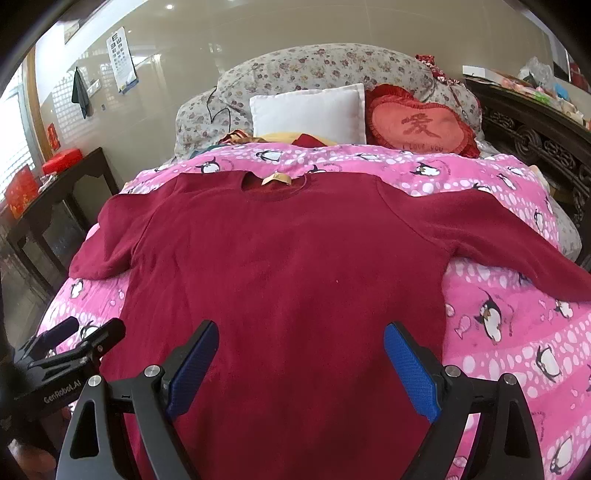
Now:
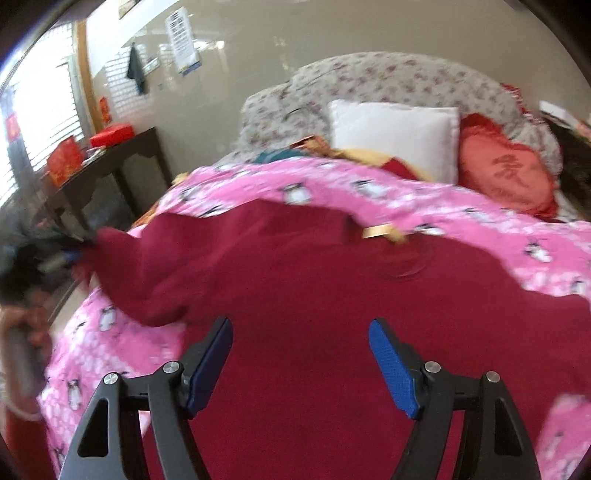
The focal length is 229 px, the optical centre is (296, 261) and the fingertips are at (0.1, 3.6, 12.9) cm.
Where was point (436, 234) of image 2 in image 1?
[321, 173]
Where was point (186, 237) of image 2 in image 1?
[130, 207]
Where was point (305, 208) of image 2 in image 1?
[215, 173]
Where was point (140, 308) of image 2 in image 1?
[100, 269]
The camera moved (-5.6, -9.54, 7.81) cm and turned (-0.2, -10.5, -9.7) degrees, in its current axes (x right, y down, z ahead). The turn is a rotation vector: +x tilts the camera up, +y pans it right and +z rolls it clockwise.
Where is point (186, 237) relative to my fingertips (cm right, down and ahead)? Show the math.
Same point in image 1: (130, 207)
Lens distortion: too large to triangulate
Depth by eye ≈ 23.9 cm
Right of the camera ≈ -12.6 cm
Down from the camera ≈ -2.7 cm
From the fingertips = (right, down, depth) - fingertips = (-12.6, -2.7, 23.9) - (0.1, 3.6, 12.9) = (-12.7, -6.3, 11.0) cm
Would the fingertips close on that exact spot? no
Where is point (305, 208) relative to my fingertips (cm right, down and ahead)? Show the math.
Same point in image 1: (215, 173)
Lens distortion: too large to triangulate
Depth by eye ≈ 27.9 cm
Right of the camera = (x - centre x) · depth / focal length = (305 - 296) · 27.9 / 229 = 1.1 cm
Down from the camera = (y - centre y) · depth / focal length = (208 - 261) · 27.9 / 229 = -6.5 cm
From the fingertips = (right, down, depth) - fingertips = (1.1, -6.5, 27.9) - (0.1, 3.6, 12.9) = (1.0, -10.1, 15.0) cm
Would the fingertips close on that exact spot? no
